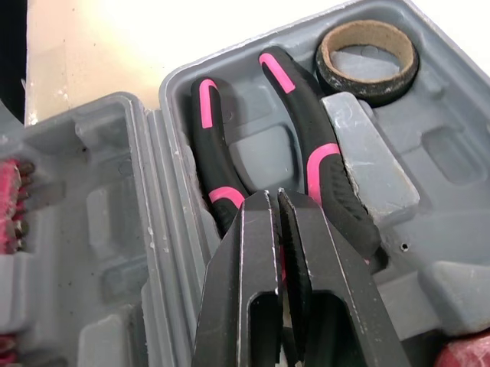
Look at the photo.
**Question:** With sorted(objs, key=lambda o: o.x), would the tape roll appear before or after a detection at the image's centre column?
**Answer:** after

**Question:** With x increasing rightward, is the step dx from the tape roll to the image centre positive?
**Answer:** no

